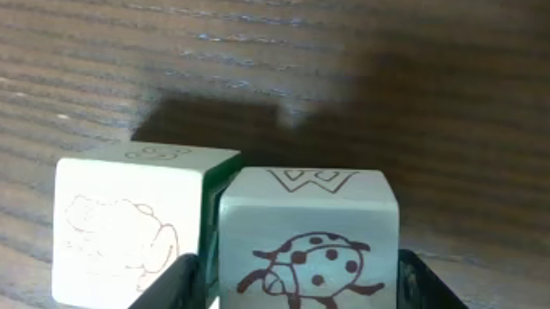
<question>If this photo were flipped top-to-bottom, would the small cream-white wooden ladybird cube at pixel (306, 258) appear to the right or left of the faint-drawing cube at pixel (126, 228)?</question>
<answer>right</answer>
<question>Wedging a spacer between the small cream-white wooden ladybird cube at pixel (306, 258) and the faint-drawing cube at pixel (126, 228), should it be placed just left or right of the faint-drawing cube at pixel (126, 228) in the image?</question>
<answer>right</answer>
